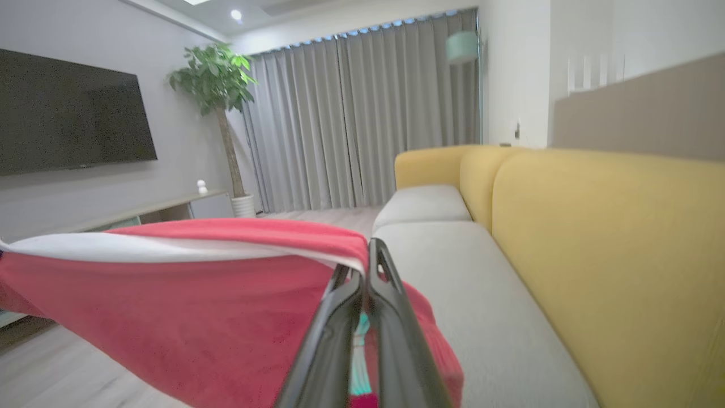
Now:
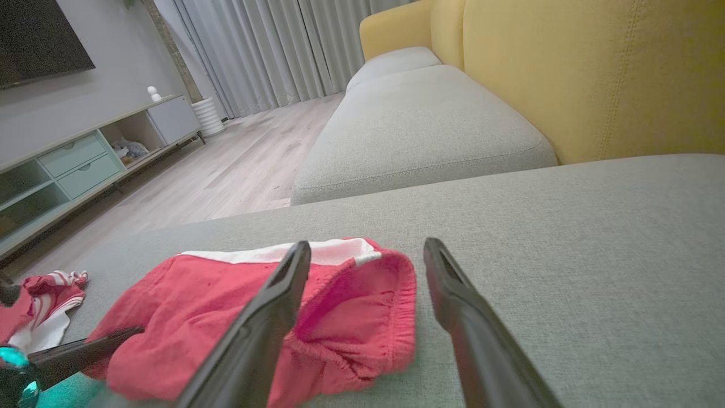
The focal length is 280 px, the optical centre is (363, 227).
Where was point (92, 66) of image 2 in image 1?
[155, 158]
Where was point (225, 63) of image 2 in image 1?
[272, 167]
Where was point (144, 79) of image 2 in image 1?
[197, 172]
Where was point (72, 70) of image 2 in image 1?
[136, 160]
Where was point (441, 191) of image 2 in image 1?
out of view
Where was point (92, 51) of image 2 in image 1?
[159, 147]
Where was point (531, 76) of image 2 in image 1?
[574, 302]
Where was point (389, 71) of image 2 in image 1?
[418, 214]
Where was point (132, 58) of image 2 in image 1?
[193, 155]
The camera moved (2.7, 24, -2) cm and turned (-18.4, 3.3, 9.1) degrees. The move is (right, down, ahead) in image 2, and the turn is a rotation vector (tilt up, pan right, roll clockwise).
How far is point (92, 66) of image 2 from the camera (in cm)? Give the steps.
Match in image 1: (155, 158)
Lens distortion: too large to triangulate
Estimated depth ≈ 203.6 cm
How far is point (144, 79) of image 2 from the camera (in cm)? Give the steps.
Match in image 1: (197, 172)
Lens distortion: too large to triangulate
Estimated depth ≈ 254.9 cm
